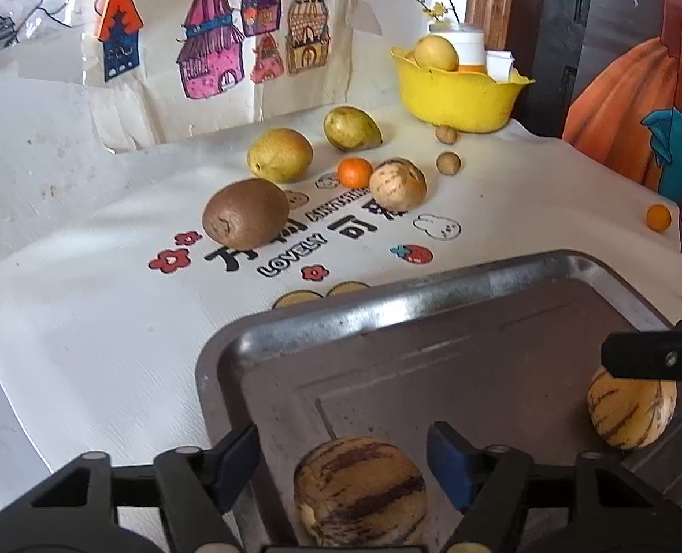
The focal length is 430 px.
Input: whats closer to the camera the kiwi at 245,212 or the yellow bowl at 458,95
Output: The kiwi.
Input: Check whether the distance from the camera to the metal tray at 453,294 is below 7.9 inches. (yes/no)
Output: No.
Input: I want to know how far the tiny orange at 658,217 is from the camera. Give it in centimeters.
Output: 41.2 centimeters.
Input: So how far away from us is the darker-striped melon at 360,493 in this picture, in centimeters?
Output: 12.0 centimeters.
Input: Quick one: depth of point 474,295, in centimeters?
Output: 27.3 centimeters.
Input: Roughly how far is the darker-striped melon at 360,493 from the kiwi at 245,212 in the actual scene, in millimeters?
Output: 212 millimeters.
